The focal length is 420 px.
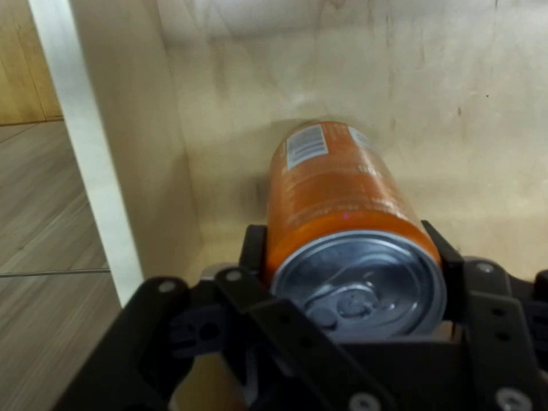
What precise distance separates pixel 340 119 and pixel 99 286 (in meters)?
0.215

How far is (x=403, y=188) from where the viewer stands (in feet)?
0.778

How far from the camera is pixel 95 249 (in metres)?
0.358

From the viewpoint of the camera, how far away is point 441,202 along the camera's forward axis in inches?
9.43

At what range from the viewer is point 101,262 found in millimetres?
338

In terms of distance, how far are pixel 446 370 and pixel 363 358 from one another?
17mm

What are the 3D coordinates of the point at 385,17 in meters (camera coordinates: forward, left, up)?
(0.200, -0.052, 0.089)

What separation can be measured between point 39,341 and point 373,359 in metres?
0.245

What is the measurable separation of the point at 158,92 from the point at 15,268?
24.0cm

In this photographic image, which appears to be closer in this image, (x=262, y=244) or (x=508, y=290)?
(x=508, y=290)

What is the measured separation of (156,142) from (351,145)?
0.089m

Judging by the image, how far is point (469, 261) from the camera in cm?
13.3

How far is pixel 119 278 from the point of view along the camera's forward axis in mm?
168

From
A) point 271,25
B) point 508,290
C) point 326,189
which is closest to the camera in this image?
point 508,290

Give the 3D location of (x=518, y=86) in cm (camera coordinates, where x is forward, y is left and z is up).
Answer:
(21.1, -12.0, 5.9)

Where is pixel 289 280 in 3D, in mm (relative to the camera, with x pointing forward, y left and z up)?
(132, -5, -24)

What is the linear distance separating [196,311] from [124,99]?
94 millimetres

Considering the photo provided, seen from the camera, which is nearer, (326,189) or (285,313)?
(285,313)

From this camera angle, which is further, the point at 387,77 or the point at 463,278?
the point at 387,77

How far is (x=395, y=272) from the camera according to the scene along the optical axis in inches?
5.18

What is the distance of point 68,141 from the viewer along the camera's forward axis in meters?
0.691

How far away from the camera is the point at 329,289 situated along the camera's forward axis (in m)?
0.134

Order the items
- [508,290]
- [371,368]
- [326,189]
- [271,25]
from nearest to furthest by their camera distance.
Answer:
[371,368], [508,290], [326,189], [271,25]
